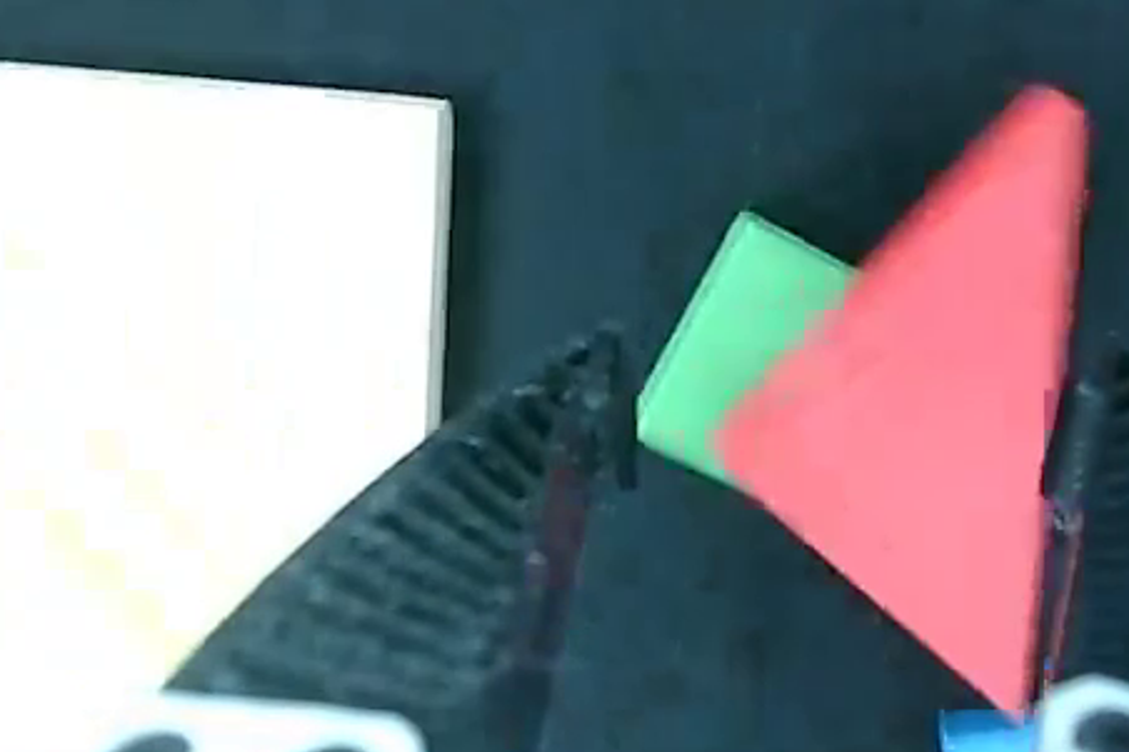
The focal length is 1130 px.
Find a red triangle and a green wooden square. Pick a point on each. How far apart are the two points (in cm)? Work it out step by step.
Red triangle: at (887, 440), depth ≈ 15.3 cm
Green wooden square: at (765, 291), depth ≈ 16.3 cm
Gap in the image plane ≈ 2.5 cm
Depth gap = 16.3 - 15.3 = 1.0 cm
Distance = √(gap in the image plane² + depth gap²) = √(2.5² + 1.0²) = 2.7 cm
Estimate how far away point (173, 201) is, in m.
0.166
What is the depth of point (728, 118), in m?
0.168
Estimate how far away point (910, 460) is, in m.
0.153
